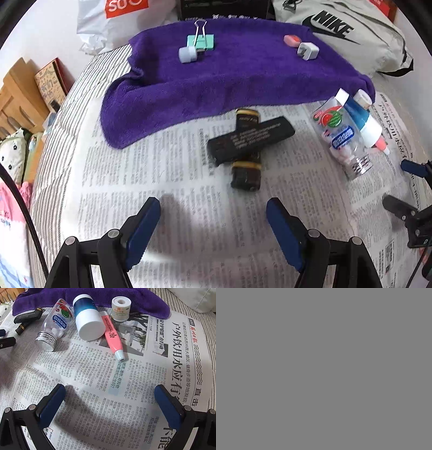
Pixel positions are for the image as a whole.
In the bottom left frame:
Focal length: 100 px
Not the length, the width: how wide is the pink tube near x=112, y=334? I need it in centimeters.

around 1.7 centimeters

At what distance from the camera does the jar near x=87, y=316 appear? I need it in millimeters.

around 117 millimeters

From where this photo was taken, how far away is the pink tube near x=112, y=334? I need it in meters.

around 0.130 meters

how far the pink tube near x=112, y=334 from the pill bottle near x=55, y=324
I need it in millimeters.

around 80 millimeters

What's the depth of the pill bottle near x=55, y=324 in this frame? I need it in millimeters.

around 126 millimeters

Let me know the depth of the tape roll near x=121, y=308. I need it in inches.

around 5.3 inches

